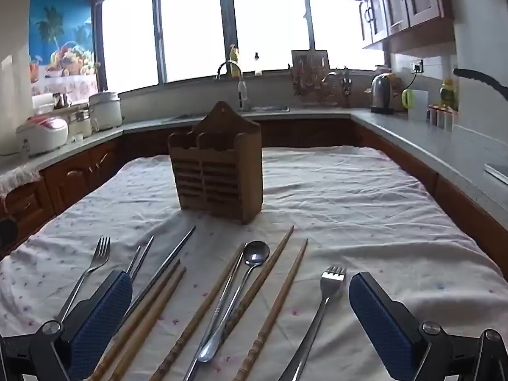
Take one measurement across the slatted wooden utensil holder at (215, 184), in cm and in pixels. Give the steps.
Actual size: about 15.5 cm
Opposite edges: (172, 164), (261, 162)
Size in the image = sqrt((261 - 172)^2 + (164 - 162)^2) = 89 px
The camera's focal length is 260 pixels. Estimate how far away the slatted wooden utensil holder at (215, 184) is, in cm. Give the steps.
Depth = focal length * actual size / size in the image = 260 * 15.5 / 89 = 45.3 cm
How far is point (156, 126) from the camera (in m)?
1.525
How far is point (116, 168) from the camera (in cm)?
148.3
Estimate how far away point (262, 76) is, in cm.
186.6
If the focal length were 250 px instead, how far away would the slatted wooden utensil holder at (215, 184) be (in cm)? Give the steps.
Depth = focal length * actual size / size in the image = 250 * 15.5 / 89 = 43.5 cm
